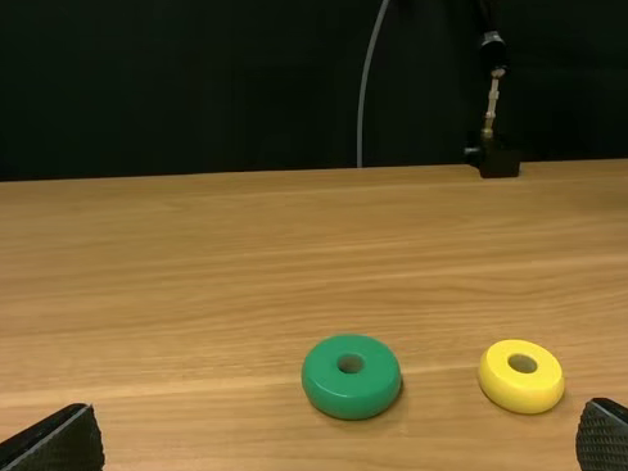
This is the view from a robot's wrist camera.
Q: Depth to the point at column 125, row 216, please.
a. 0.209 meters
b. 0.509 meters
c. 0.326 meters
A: b
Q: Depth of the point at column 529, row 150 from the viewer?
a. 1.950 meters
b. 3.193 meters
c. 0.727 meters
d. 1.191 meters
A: c
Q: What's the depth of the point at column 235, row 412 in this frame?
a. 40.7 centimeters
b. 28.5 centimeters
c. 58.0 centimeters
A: b
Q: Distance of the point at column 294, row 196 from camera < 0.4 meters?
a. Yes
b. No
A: b
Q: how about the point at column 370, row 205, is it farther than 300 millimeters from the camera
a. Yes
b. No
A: a
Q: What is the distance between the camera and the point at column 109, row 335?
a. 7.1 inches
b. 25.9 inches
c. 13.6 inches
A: c
